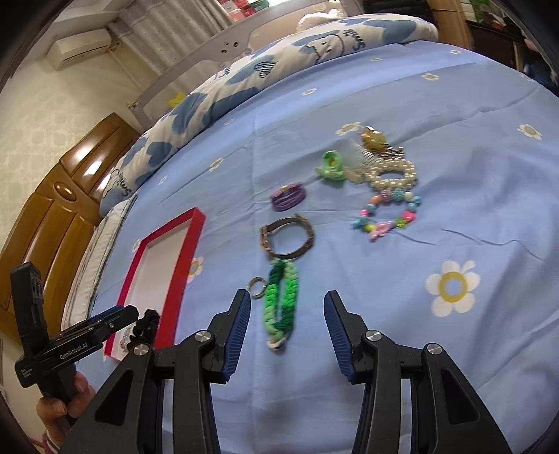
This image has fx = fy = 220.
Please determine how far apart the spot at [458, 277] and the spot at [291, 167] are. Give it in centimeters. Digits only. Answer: 27.9
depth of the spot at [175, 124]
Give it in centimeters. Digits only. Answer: 76.7
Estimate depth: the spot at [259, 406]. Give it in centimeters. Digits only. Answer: 14.3
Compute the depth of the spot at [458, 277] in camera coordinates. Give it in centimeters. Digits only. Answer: 12.6
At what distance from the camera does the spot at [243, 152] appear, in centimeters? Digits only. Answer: 45.6
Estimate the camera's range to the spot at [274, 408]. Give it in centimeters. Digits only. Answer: 13.7
